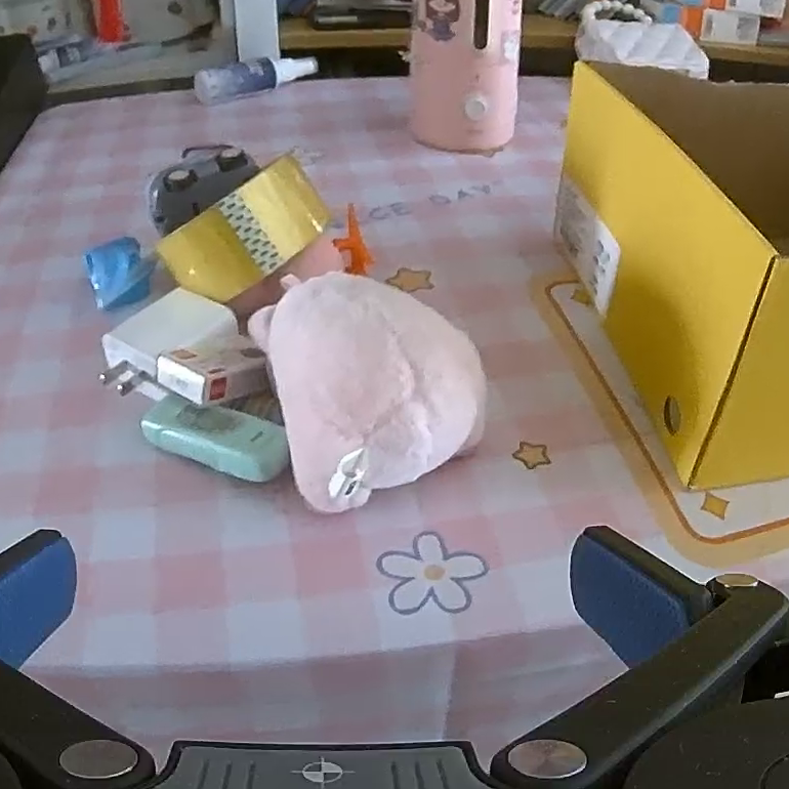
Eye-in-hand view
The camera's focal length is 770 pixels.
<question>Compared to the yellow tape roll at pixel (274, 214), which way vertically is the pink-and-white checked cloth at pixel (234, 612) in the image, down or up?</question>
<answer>down</answer>
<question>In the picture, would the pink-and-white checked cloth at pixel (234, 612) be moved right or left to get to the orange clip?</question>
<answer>right</answer>
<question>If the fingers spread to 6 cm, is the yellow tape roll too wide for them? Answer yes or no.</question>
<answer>no</answer>
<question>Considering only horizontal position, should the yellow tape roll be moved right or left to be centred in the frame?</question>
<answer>right</answer>
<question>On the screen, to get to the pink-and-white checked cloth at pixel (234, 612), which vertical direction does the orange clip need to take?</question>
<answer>down</answer>
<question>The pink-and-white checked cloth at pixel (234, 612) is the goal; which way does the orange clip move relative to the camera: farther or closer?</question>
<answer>closer</answer>
